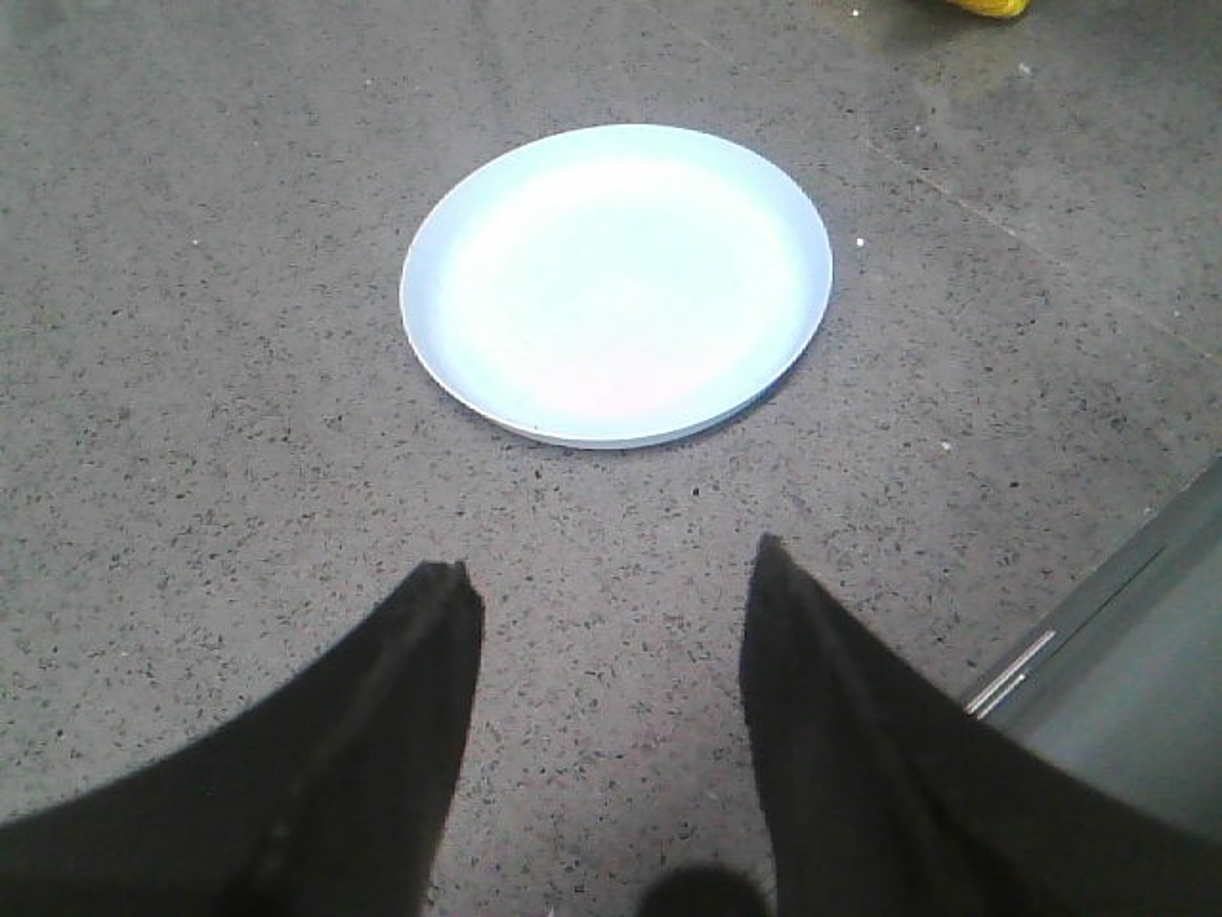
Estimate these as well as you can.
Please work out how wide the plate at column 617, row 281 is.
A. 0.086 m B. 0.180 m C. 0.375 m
B
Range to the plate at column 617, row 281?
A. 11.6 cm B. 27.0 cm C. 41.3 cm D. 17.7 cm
C
